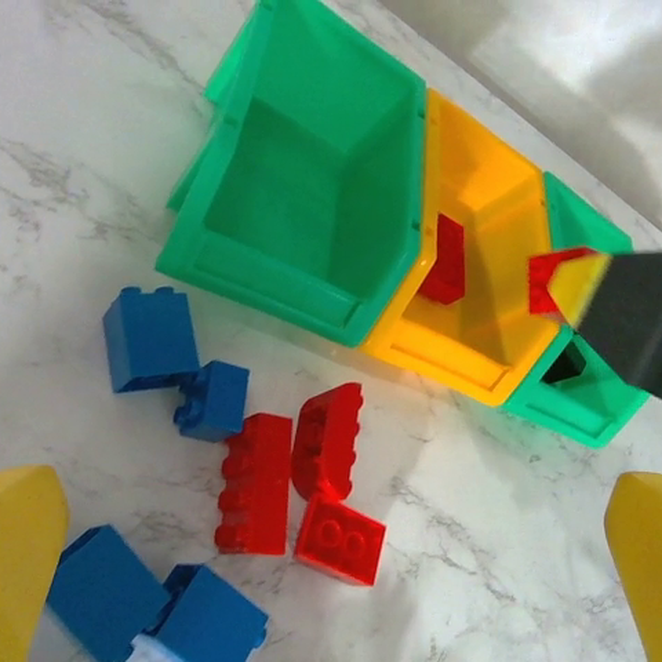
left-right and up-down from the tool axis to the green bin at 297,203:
2.8 centimeters left, 3.2 centimeters down
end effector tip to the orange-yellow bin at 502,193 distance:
37.9 centimeters
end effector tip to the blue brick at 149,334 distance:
16.8 centimeters
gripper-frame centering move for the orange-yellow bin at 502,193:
12.8 centimeters right, 4.3 centimeters down
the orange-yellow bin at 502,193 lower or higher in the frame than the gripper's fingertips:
higher
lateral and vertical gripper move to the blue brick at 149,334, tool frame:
8.4 centimeters left, 4.8 centimeters down
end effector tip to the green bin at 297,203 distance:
28.8 centimeters
